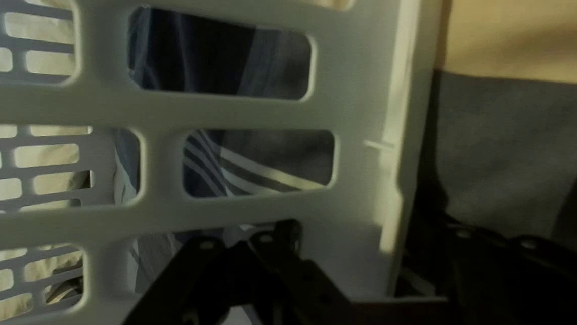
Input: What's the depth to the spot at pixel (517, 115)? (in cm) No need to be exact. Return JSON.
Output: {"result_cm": 11}
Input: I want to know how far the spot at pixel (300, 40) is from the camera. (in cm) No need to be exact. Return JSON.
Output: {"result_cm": 16}
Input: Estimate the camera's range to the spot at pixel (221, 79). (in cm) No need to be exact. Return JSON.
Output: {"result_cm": 21}
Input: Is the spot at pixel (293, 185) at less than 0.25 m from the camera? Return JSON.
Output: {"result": true}
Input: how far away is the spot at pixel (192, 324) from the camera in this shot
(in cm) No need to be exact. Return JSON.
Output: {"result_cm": 9}
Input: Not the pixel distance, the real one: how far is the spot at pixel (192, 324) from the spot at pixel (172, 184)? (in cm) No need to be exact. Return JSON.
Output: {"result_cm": 4}
